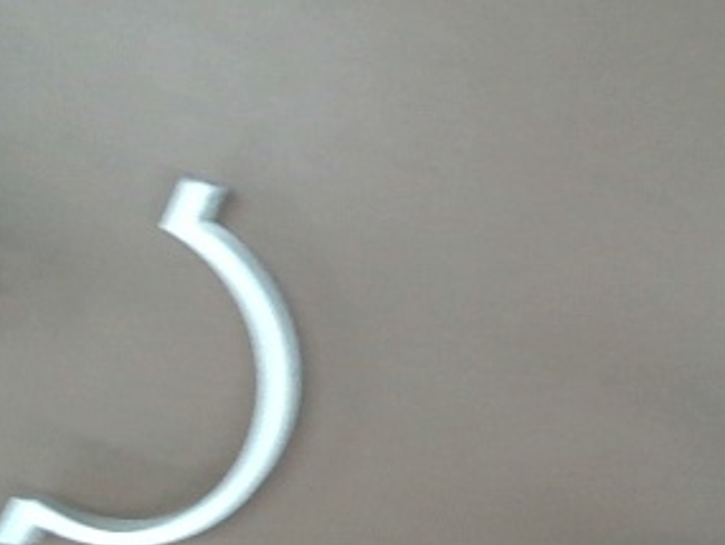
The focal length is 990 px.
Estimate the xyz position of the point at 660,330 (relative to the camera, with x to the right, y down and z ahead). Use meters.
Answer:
(0.138, 0.027, 0.444)

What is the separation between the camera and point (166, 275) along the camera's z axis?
478mm

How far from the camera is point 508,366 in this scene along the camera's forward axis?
0.456 m

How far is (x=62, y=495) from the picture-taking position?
492mm

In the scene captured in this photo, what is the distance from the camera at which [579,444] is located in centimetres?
45.3

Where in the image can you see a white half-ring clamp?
(277, 386)

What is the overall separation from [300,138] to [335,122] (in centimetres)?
1.8

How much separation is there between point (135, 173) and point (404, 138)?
12.9 centimetres

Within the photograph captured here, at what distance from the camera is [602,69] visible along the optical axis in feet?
1.450

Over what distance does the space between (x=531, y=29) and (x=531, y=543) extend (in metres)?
0.240

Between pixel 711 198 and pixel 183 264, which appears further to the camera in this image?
pixel 183 264

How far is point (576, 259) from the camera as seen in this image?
17.65 inches

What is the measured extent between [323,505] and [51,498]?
0.136m

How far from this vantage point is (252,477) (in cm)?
45.6

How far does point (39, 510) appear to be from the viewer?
468 mm

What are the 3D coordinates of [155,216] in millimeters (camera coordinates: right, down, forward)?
(-97, -26, 477)

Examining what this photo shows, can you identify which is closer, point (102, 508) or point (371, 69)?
point (371, 69)
